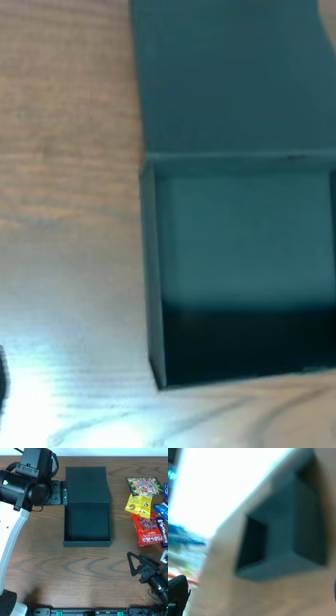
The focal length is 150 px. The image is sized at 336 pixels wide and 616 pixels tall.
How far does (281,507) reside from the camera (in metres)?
0.390

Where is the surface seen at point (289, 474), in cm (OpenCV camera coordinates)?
(11.6, -17.5, 45.7)

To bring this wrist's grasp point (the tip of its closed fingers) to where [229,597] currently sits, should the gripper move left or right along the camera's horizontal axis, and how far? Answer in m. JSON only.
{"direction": "left", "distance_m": 0.073}

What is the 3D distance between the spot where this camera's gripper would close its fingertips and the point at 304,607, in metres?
0.191

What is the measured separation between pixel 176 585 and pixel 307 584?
8.91 inches

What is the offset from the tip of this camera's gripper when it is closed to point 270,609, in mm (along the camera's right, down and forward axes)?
(34, 123, 211)

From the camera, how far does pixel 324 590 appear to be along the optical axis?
22.5 cm

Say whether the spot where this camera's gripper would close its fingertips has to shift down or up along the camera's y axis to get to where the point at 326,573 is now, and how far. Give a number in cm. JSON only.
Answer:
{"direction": "down", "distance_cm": 3.1}

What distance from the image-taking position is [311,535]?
0.252 meters

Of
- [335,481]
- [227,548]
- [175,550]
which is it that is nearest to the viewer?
[335,481]

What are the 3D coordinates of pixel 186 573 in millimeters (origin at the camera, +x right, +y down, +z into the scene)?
(-507, 324, 1196)

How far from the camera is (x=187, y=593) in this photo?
98 mm

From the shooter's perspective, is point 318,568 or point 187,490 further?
point 187,490

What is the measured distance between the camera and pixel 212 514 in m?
1.053

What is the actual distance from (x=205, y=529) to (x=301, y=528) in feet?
3.578

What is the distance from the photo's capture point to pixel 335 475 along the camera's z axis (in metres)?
0.296

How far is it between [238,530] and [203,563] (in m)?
0.419

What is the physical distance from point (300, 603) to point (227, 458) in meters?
0.651

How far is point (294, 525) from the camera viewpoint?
23.6cm

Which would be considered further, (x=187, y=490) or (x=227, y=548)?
(x=187, y=490)

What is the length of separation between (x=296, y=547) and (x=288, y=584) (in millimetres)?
107

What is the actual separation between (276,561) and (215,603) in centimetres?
40.4

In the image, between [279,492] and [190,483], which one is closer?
[279,492]

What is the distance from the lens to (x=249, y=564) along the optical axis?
1.265ft

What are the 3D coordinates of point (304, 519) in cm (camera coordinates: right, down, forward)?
(9.0, -2.2, 25.5)

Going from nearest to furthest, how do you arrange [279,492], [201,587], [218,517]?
[279,492], [201,587], [218,517]

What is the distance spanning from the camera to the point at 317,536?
0.854ft
